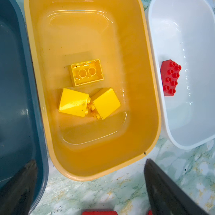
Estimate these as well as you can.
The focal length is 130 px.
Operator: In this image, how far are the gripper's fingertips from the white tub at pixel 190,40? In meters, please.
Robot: 0.333
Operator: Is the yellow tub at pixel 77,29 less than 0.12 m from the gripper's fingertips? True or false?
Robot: False.
